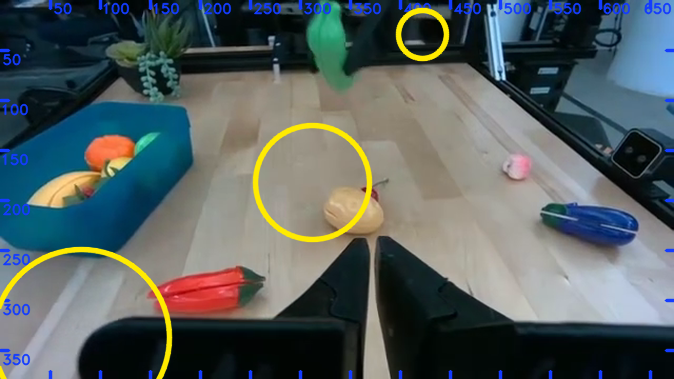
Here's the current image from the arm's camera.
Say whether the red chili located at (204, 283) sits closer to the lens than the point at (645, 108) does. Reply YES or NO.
YES
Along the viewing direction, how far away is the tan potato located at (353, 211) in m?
0.309
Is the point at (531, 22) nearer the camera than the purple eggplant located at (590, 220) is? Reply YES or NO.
NO
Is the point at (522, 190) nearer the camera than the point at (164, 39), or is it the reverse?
point at (522, 190)
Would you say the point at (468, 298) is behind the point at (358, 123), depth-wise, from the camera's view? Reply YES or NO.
NO
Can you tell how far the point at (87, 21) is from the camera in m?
2.569
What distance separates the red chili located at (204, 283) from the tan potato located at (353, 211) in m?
0.136
